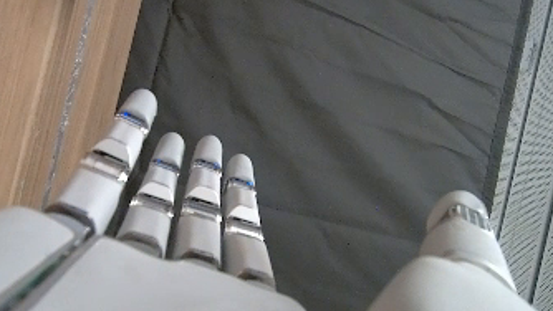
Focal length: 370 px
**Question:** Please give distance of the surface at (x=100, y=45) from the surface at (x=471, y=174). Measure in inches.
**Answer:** 32.4 inches

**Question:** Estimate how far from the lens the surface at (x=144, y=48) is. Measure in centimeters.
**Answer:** 64.4 centimeters

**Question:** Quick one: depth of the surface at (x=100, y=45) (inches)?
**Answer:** 16.9 inches

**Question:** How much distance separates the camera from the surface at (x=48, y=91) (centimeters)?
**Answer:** 30.5 centimeters

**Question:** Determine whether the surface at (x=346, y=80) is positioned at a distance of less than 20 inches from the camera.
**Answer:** no

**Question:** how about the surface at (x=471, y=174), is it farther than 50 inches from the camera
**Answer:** no

